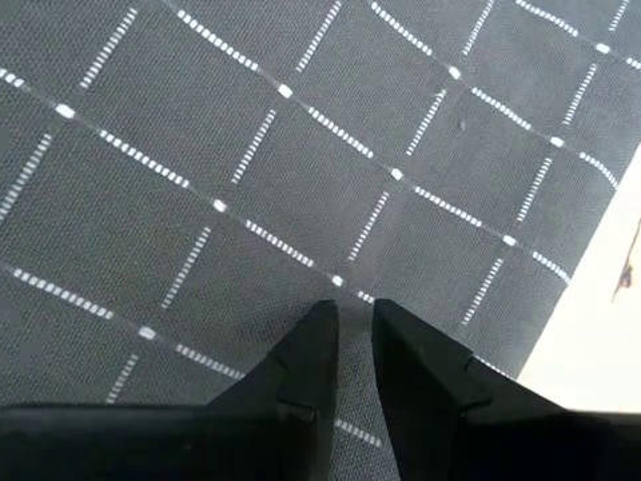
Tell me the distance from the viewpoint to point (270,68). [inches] 4.2in.
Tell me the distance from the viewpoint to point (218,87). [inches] 4.0in.
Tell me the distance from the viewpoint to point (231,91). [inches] 4.0in.
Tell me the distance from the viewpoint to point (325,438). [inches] 2.8in.
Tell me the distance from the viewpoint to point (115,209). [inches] 3.7in.
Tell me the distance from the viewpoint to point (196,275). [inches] 4.0in.
